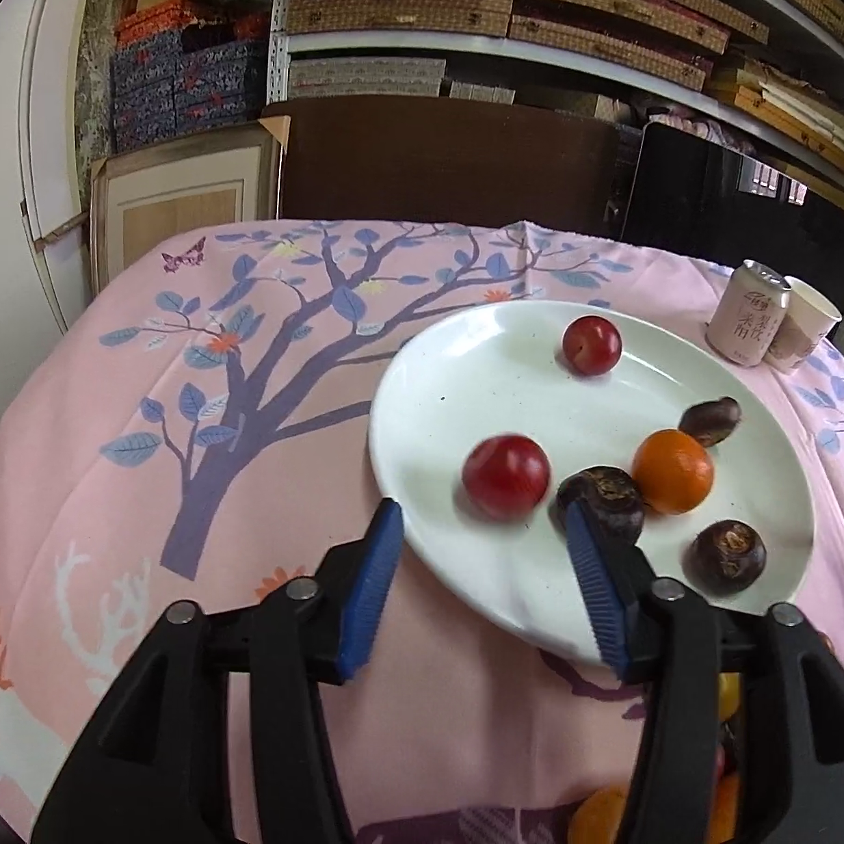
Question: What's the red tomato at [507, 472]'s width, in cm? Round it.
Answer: 4 centimetres

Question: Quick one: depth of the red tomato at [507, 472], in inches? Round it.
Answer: 7 inches

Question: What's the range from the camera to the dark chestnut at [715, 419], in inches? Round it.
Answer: 9 inches

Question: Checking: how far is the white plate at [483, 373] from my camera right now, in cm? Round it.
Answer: 27 centimetres

